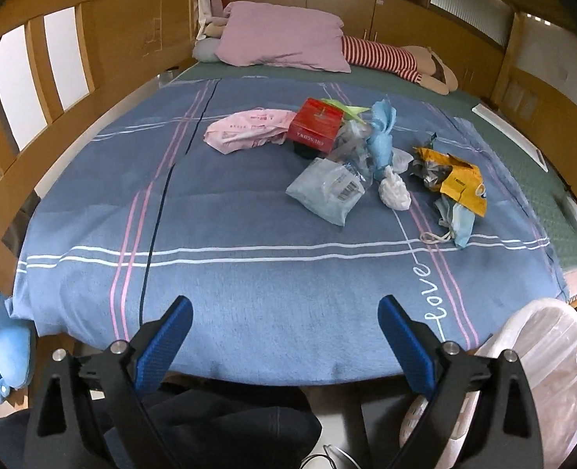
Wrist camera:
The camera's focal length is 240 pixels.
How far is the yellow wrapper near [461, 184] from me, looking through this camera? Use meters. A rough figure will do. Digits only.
0.24

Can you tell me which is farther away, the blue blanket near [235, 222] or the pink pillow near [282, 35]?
pink pillow

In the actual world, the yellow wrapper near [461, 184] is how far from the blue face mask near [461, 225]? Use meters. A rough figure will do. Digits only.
0.05

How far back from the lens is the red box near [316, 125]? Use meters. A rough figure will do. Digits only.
0.27

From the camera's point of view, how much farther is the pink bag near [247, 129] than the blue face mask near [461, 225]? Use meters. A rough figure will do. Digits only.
0.06

